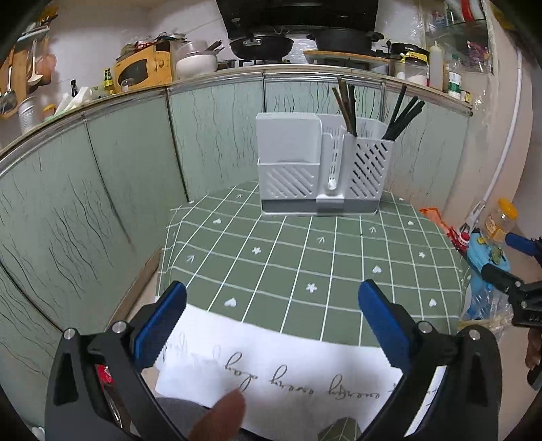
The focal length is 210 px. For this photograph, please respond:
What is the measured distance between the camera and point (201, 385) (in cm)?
16.9

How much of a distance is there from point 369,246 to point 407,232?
0.112 metres

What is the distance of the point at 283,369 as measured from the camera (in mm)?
188

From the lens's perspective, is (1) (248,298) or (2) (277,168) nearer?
(1) (248,298)

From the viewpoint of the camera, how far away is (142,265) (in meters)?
0.764

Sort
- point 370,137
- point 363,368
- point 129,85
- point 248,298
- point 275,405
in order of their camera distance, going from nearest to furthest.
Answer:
point 275,405, point 363,368, point 248,298, point 370,137, point 129,85

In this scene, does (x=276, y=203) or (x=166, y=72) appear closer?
(x=276, y=203)

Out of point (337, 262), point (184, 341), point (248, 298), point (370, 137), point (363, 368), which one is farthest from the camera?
point (370, 137)

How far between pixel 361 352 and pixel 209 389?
0.178m

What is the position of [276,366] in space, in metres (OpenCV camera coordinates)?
(0.005, 0.153, 0.190)

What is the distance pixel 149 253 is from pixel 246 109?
2.432 ft

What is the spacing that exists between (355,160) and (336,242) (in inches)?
5.71

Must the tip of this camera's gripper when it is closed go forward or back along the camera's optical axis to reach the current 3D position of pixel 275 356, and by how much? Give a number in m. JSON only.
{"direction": "forward", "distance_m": 0.070}

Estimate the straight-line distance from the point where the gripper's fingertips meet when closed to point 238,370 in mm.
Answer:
138

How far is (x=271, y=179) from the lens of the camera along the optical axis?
35.3cm

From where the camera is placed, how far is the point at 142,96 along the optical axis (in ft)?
1.933

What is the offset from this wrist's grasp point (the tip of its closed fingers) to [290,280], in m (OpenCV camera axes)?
(0.027, 0.041, 0.155)

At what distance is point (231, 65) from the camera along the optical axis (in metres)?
0.950

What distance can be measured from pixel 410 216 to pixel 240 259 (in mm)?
378

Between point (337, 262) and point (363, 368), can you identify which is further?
point (337, 262)

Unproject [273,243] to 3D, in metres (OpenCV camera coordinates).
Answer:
(0.003, 0.029, 0.345)

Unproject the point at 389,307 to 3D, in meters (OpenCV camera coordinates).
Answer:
(0.053, 0.037, 0.078)

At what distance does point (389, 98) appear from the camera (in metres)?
0.570

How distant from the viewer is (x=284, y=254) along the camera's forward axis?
326mm

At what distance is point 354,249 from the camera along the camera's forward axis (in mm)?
326

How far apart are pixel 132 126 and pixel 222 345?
2.629 ft

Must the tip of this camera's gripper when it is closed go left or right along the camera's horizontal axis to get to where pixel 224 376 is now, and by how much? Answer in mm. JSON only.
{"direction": "left", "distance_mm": 51}
